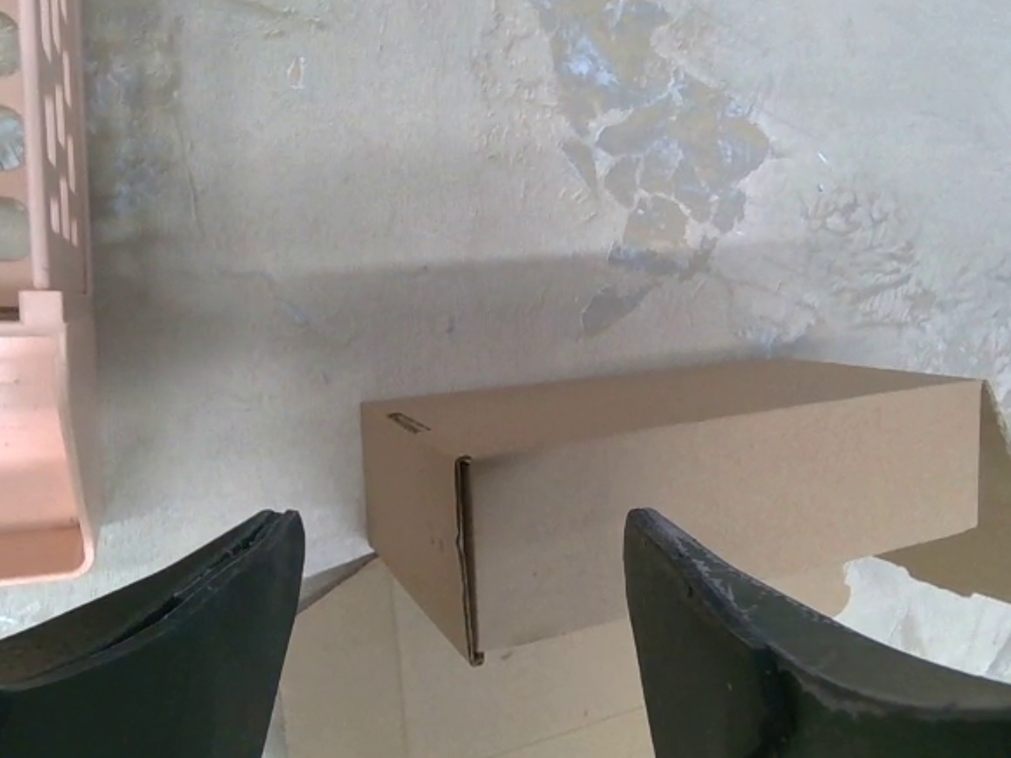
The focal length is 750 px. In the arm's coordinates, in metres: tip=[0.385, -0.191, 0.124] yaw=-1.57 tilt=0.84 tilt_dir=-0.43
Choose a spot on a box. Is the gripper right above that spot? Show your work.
Box: pixel (818, 462)
Going straight down, the gripper lands at: (334, 450)
Gap right in the image ≈ 0.114 m
Gap up in the image ≈ 0.003 m
Image right, in the arm's axes = (cos(yaw), sin(yaw)) = (cos(-1.57), sin(-1.57)) = (0.001, -1.000)
Image up, in the arm's axes = (-sin(yaw), cos(yaw)) = (1.000, 0.001)
Move = gap right · image right + gap up · image up = 0.114 · (0.001, -1.000) + 0.003 · (1.000, 0.001) = (0.003, -0.114) m
New position = tip + move = (0.385, -0.191) + (0.003, -0.114) = (0.388, -0.305) m
Distance to move = √(0.003² + (-0.114)²) = 0.114 m
Lined up (within 0.02 m)? 0.114 ≥ 0.02, so no
